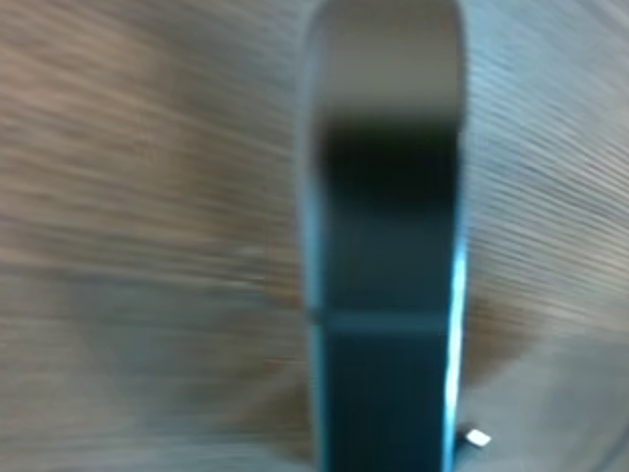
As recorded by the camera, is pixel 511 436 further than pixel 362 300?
Yes

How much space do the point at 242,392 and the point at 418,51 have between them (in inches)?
6.37

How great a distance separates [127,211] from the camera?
14.1 centimetres

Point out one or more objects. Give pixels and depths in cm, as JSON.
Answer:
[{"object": "phone", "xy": [390, 310], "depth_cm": 4.7}]

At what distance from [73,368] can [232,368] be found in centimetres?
4.2

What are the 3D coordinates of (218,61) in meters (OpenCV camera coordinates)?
(-0.018, -0.033, 0.130)

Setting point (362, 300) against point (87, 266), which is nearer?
point (362, 300)

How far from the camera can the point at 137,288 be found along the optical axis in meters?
0.15

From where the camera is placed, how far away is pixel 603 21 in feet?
0.54

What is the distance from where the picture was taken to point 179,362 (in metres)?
0.17

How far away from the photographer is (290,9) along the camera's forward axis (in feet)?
0.42

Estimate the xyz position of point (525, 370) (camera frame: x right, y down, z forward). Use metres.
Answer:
(0.089, 0.057, 0.265)

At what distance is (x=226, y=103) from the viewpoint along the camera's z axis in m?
0.14

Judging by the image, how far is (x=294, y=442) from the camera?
0.723 ft

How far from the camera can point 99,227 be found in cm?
14.1

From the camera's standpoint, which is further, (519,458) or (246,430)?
(519,458)

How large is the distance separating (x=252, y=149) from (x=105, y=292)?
0.05 m

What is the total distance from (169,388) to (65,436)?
0.03 metres
